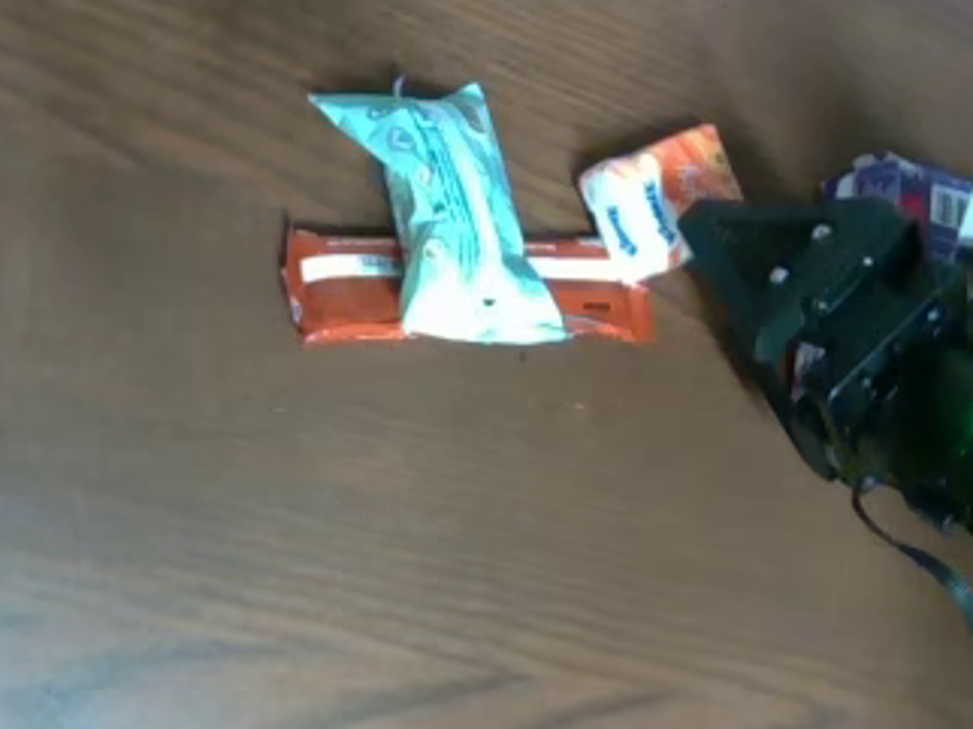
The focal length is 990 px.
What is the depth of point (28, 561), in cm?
38.3
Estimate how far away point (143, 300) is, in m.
0.396
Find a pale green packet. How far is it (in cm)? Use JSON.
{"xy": [478, 297], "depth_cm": 37.8}
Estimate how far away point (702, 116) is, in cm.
48.0
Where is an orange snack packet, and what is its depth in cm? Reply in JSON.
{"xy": [336, 267], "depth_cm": 40.3}
